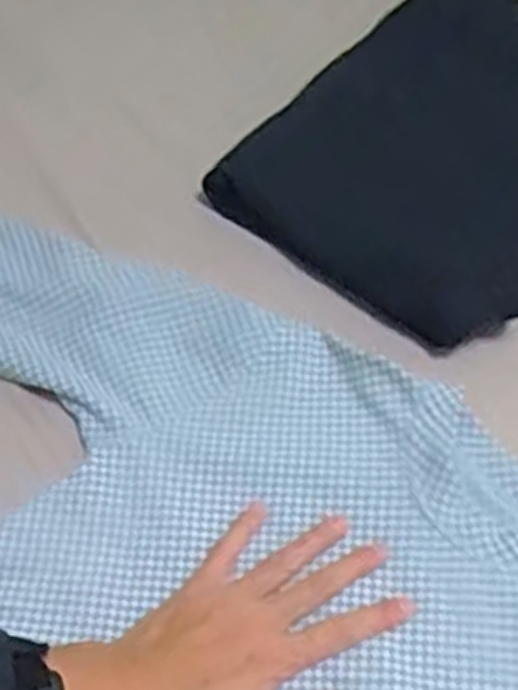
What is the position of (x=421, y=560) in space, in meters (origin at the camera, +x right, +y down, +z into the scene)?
(0.091, 0.122, 0.524)

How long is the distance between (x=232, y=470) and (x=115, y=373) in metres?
0.098

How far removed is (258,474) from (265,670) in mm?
123

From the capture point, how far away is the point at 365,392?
0.578m

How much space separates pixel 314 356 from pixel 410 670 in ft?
0.652

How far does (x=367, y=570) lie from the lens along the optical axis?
0.523 meters

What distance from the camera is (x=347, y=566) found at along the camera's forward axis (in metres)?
0.523

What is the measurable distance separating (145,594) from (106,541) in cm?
4.0

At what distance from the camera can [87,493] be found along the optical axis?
543 mm

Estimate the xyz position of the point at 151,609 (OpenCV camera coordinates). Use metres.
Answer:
(-0.061, 0.150, 0.512)

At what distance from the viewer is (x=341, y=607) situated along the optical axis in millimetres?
508

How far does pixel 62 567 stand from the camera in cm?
52.2

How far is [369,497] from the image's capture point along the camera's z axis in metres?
0.544

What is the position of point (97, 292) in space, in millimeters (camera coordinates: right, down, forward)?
(-106, -33, 617)

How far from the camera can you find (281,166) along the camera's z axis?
0.648 m

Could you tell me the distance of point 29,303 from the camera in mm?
623
